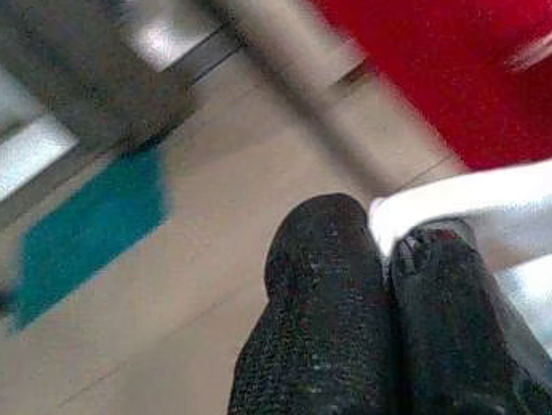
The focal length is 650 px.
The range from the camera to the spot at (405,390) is 63 mm.
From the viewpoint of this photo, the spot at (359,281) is 72 mm away.
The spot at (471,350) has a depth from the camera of 61 mm.
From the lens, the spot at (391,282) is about 76 mm away.
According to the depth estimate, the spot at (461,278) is 69 mm from the camera.
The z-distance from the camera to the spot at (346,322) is 65 mm.
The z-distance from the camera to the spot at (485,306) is 65 mm.
